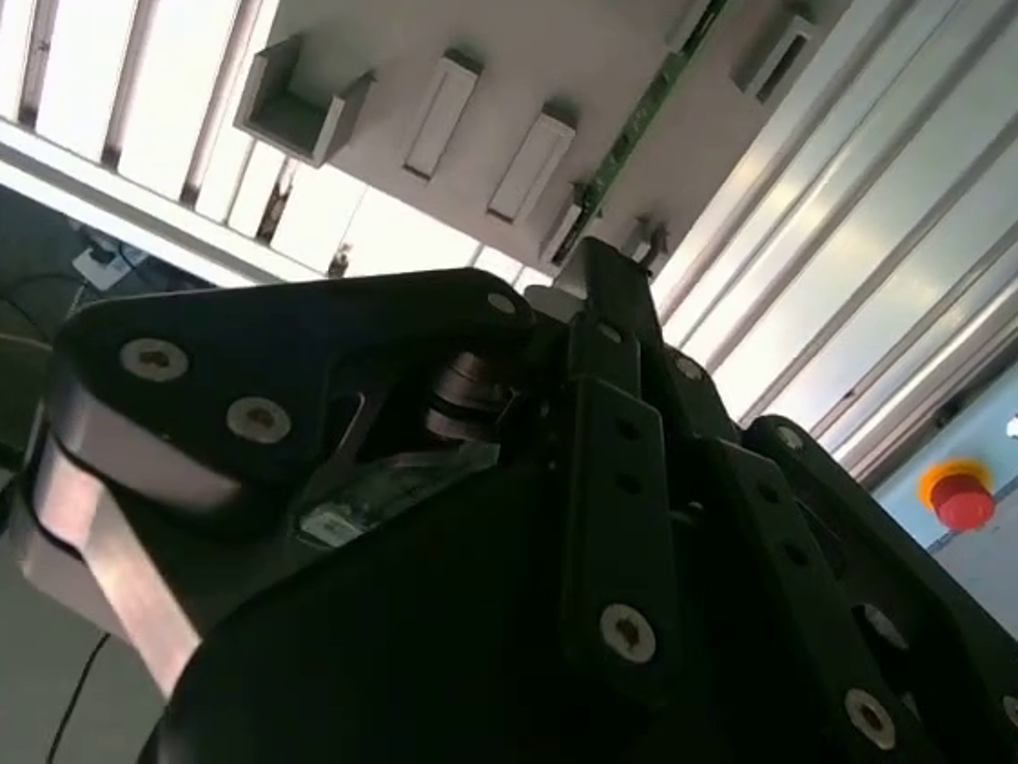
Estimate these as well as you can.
### The red button width?
0.028 m

